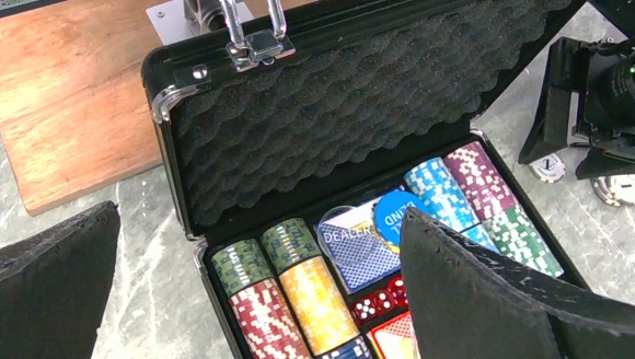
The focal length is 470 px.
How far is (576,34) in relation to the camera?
0.595m

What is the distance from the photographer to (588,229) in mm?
496

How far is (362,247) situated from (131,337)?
202 millimetres

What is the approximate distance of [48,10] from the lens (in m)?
0.454

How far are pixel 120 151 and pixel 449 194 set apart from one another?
295 mm

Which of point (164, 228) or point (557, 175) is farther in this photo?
point (557, 175)

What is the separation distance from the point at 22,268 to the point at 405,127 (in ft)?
1.150

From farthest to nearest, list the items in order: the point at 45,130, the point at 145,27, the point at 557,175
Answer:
the point at 557,175 → the point at 145,27 → the point at 45,130

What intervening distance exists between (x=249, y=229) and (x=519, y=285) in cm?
31.3

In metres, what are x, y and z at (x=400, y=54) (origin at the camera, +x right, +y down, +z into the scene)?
(0.048, -0.074, 0.281)

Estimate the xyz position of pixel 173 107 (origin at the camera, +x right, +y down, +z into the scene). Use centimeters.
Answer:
(-6.3, -3.1, 20.1)

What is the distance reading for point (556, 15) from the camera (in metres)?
0.343

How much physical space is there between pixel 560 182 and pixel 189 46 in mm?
440

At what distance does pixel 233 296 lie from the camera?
0.364 m

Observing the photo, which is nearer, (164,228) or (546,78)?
(164,228)

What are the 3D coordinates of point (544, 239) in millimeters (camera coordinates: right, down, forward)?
(200, 52, 439)

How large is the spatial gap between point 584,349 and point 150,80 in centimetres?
18.1

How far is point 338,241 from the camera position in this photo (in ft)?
1.327

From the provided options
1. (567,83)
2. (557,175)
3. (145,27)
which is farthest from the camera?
(557,175)

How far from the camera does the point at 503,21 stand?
0.313 metres

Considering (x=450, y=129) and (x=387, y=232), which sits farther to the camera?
(x=450, y=129)

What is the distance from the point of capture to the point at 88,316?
12.0cm

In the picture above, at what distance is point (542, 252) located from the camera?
421 mm
